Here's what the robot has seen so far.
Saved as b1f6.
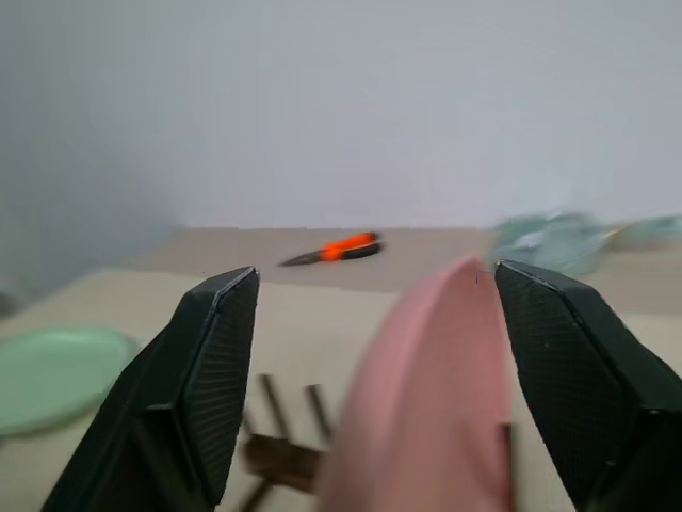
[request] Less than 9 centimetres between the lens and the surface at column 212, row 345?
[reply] Yes.
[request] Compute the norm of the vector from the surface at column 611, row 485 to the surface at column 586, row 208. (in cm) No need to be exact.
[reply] 58 centimetres.
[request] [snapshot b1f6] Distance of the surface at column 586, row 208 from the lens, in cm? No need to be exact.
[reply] 55 centimetres.
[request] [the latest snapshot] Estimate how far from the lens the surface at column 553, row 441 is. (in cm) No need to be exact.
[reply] 8 centimetres.
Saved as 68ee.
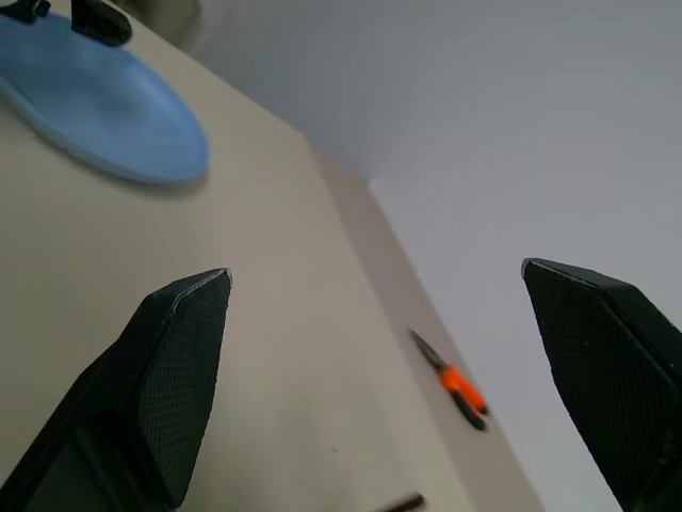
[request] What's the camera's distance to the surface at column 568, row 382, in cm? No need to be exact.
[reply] 8 centimetres.
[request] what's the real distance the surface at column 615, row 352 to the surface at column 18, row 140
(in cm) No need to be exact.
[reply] 34 centimetres.
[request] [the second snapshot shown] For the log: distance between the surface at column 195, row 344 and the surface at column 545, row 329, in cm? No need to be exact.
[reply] 7 centimetres.
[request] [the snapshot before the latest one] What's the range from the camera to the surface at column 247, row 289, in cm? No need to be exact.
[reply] 9 centimetres.
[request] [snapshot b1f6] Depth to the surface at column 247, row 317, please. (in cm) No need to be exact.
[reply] 9 centimetres.
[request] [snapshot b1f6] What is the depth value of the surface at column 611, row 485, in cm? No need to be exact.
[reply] 6 centimetres.
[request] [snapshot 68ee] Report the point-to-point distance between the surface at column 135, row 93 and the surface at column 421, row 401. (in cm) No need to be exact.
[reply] 45 centimetres.
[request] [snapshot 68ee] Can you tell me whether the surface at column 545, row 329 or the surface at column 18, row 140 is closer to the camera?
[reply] The surface at column 545, row 329.
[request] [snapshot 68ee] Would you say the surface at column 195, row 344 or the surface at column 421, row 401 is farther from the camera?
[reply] The surface at column 421, row 401.
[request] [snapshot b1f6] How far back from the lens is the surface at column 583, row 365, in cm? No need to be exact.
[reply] 7 centimetres.
